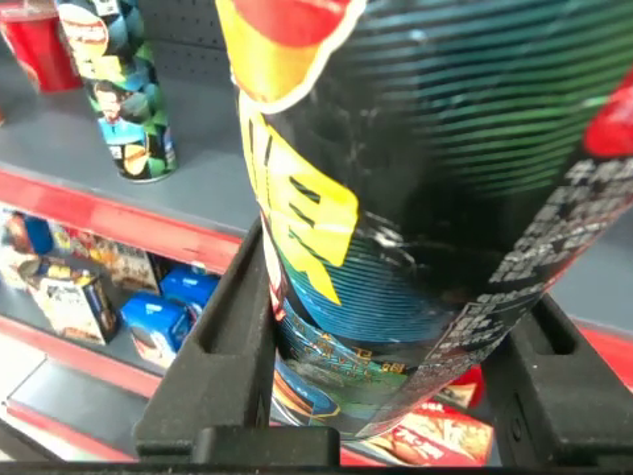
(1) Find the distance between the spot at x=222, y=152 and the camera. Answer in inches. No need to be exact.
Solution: The camera is 21 in from the spot at x=222, y=152.
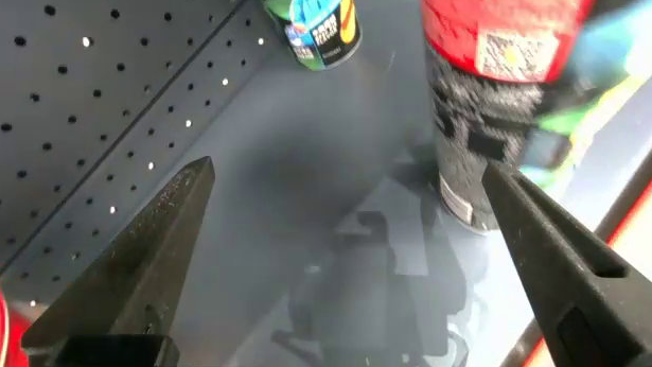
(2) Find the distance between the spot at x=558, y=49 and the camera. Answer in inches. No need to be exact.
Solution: The camera is 3 in from the spot at x=558, y=49.
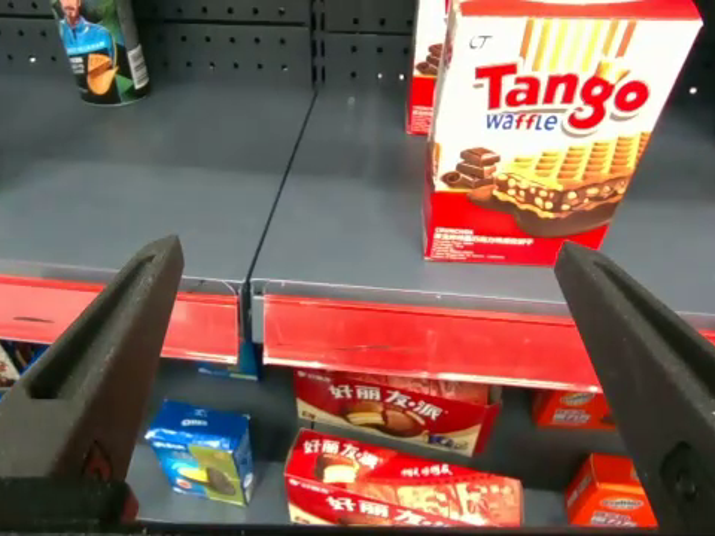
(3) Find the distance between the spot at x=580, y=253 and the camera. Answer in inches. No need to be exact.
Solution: The camera is 5 in from the spot at x=580, y=253.
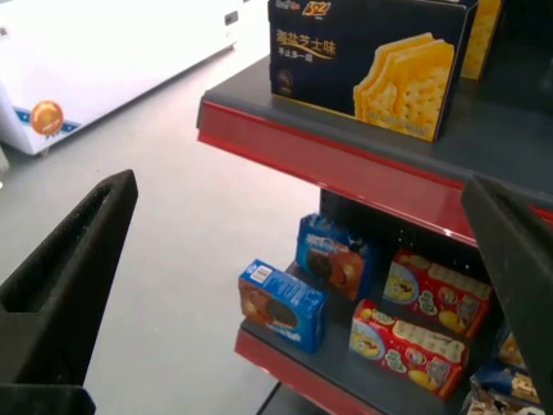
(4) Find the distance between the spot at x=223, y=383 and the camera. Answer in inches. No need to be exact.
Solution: The camera is 40 in from the spot at x=223, y=383.
